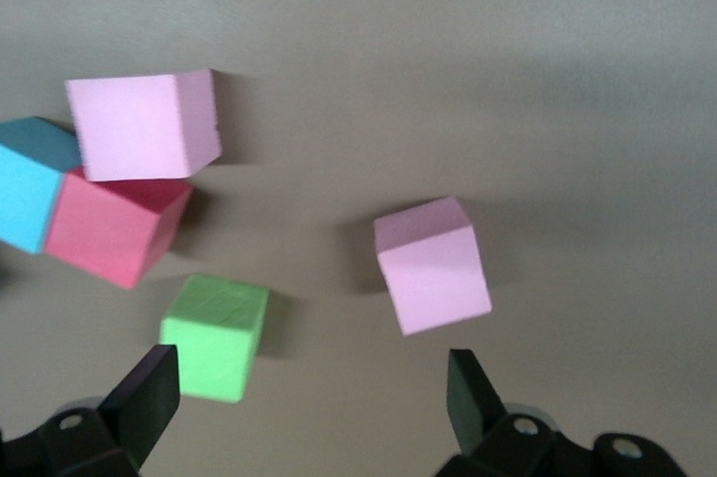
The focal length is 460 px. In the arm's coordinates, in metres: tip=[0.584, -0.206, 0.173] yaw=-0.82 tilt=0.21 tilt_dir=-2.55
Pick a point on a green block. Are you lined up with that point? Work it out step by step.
Green block: at (214, 320)
Where the gripper would land: (336, 212)
Gap right in the image ≈ -0.081 m
Gap up in the image ≈ -0.059 m
Image right, in the arm's axes = (cos(yaw), sin(yaw)) = (cos(-0.82), sin(-0.82)) = (0.682, -0.731)
Image up, in the arm's axes = (-sin(yaw), cos(yaw)) = (0.731, 0.682)
Move = gap right * image right + gap up * image up = -0.081 * (0.682, -0.731) + (-0.059) * (0.731, 0.682) = (-0.098, 0.019) m
New position = tip + move = (0.584, -0.206) + (-0.098, 0.019) = (0.486, -0.187) m
Distance to move = sqrt((-0.098)^2 + 0.019^2) = 0.100 m
Lined up (within 0.02 m)? 0.100 >= 0.02, so no
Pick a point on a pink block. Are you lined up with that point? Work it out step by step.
Pink block: at (427, 249)
Where the gripper would land: (336, 212)
Gap right in the image ≈ 0.058 m
Gap up in the image ≈ -0.004 m
Image right, in the arm's axes = (cos(yaw), sin(yaw)) = (cos(-0.82), sin(-0.82)) = (0.682, -0.731)
Image up, in the arm's axes = (-sin(yaw), cos(yaw)) = (0.731, 0.682)
Move = gap right * image right + gap up * image up = 0.058 * (0.682, -0.731) + (-0.004) * (0.731, 0.682) = (0.037, -0.045) m
New position = tip + move = (0.584, -0.206) + (0.037, -0.045) = (0.621, -0.251) m
Distance to move = sqrt(0.037^2 + (-0.045)^2) = 0.058 m
Lined up (within 0.02 m)? 0.058 >= 0.02, so no
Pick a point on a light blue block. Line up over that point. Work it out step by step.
Light blue block: at (17, 161)
Where the gripper would land: (336, 212)
Gap right in the image ≈ -0.187 m
Gap up in the image ≈ 0.054 m
Image right, in the arm's axes = (cos(yaw), sin(yaw)) = (cos(-0.82), sin(-0.82)) = (0.682, -0.731)
Image up, in the arm's axes = (-sin(yaw), cos(yaw)) = (0.731, 0.682)
Move = gap right * image right + gap up * image up = -0.187 * (0.682, -0.731) + 0.054 * (0.731, 0.682) = (-0.088, 0.174) m
New position = tip + move = (0.584, -0.206) + (-0.088, 0.174) = (0.496, -0.032) m
Distance to move = sqrt((-0.088)^2 + 0.174^2) = 0.195 m
Lined up already (within 0.02 m)? 0.195 >= 0.02, so no
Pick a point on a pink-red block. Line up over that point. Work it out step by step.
Pink-red block: at (115, 228)
Where the gripper would land: (336, 212)
Gap right in the image ≈ -0.135 m
Gap up in the image ≈ 0.011 m, ignoring height (the point only appears below the landing spot because of the viewpoint)
Image right, in the arm's axes = (cos(yaw), sin(yaw)) = (cos(-0.82), sin(-0.82)) = (0.682, -0.731)
Image up, in the arm's axes = (-sin(yaw), cos(yaw)) = (0.731, 0.682)
Move = gap right * image right + gap up * image up = -0.135 * (0.682, -0.731) + 0.011 * (0.731, 0.682) = (-0.084, 0.106) m
New position = tip + move = (0.584, -0.206) + (-0.084, 0.106) = (0.500, -0.100) m
Distance to move = sqrt((-0.084)^2 + 0.106^2) = 0.135 m
Lined up already (within 0.02 m)? 0.135 >= 0.02, so no
